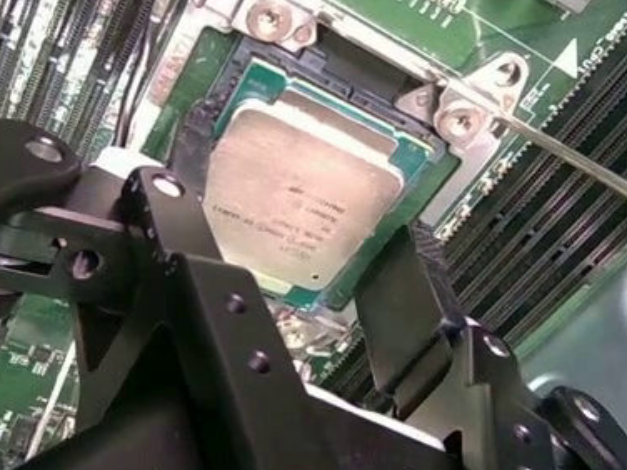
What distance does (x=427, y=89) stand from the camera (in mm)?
142

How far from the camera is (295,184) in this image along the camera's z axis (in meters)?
0.145

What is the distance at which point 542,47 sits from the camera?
0.141 m

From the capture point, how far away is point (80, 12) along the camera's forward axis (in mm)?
126

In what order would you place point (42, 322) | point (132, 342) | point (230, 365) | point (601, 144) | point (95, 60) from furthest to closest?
point (42, 322)
point (601, 144)
point (95, 60)
point (132, 342)
point (230, 365)

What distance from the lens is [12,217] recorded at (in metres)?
0.093

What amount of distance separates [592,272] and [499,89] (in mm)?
61

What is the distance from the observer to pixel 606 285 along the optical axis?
180mm

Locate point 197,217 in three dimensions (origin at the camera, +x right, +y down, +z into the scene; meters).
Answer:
(-0.020, -0.003, 0.110)

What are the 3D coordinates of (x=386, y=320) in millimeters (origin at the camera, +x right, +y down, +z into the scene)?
(16, 19, 148)

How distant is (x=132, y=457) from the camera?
67 millimetres

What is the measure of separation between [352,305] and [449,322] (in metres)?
0.051

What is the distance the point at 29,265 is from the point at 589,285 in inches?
5.55

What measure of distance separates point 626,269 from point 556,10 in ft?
0.245

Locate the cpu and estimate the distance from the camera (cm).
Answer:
(299, 204), 14.8 cm

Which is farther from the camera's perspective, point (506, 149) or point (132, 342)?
point (506, 149)

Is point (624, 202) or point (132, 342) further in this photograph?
point (624, 202)

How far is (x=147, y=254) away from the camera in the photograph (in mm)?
100
